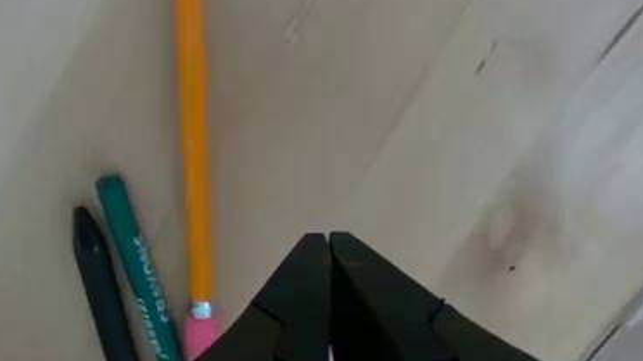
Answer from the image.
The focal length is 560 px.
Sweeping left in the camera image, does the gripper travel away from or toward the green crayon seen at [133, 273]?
toward

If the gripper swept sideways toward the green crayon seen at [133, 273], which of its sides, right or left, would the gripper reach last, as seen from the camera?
left

